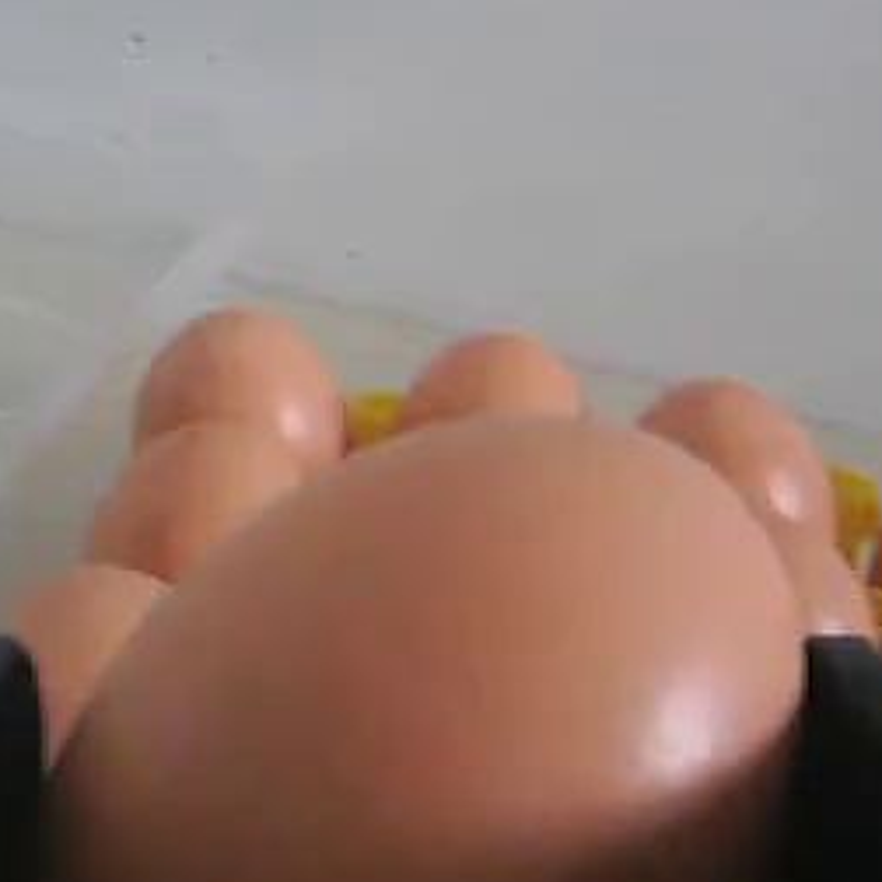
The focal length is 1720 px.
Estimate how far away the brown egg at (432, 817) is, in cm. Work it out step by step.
Physical span ≈ 4.2 cm
Edges: (51, 782), (762, 848)
Span in pixels = √((762 − 51)² + (848 − 782)²) = 714 px
Depth = focal length × physical span / span in pixels = 1720 × 4.2 / 714 = 10.1 cm
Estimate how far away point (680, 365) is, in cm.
47.7
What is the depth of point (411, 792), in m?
0.093
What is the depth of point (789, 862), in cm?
10.8
